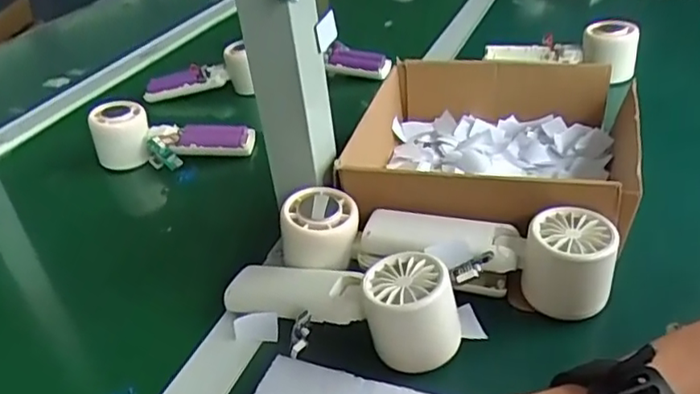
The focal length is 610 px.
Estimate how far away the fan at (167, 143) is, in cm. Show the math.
Edges: (90, 135), (256, 135)
Real size: about 17.3 cm
Apparent size = 256 - 90 = 166 px
Distance = focal length * real size / apparent size = 610 * 17.3 / 166 = 63.6 cm
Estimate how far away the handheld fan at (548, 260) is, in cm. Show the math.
Edges: (366, 222), (614, 273)
Real size: about 17.2 cm
Apparent size = sqrt((614 - 366)^2 + (273 - 222)^2) = 253 px
Distance = focal length * real size / apparent size = 610 * 17.2 / 253 = 41.5 cm
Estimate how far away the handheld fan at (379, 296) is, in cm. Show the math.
Edges: (226, 310), (453, 290)
Real size: about 15.0 cm
Apparent size = sqrt((453 - 226)^2 + (310 - 290)^2) = 228 px
Distance = focal length * real size / apparent size = 610 * 15.0 / 228 = 40.1 cm
